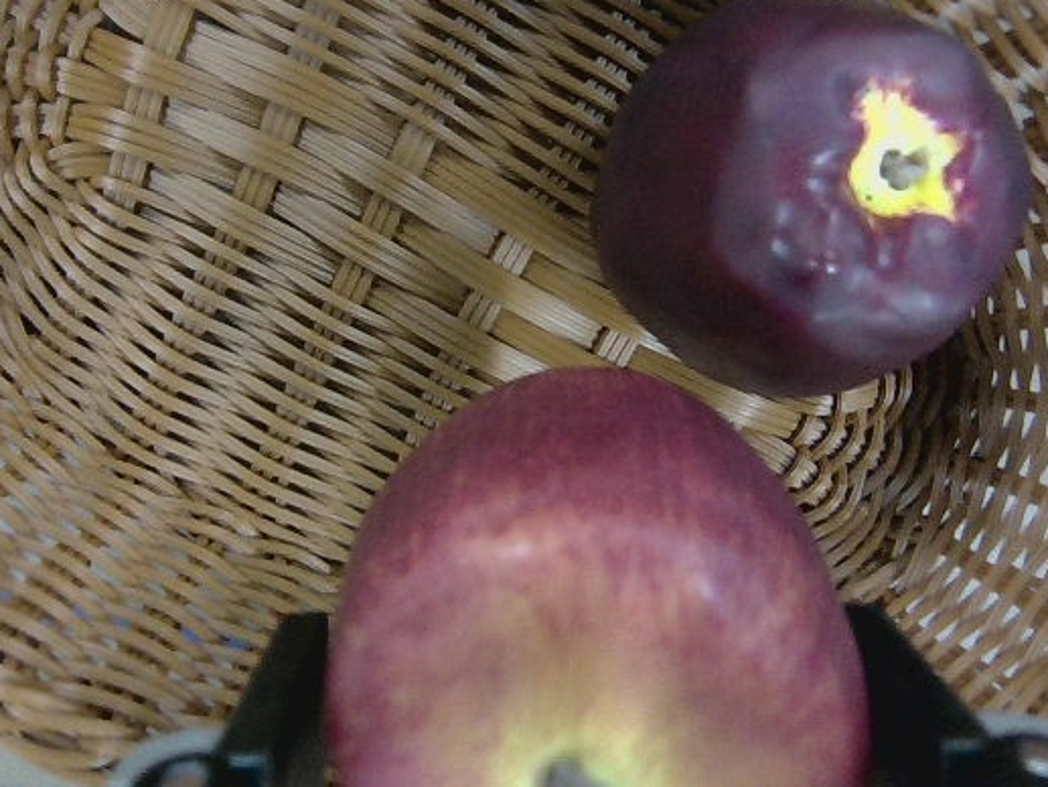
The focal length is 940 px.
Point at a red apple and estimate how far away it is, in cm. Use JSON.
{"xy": [590, 599], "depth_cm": 11.6}
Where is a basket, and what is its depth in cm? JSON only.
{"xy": [234, 102], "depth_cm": 22.1}
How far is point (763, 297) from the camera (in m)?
0.170
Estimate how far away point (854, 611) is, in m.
0.142
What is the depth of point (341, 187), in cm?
22.4
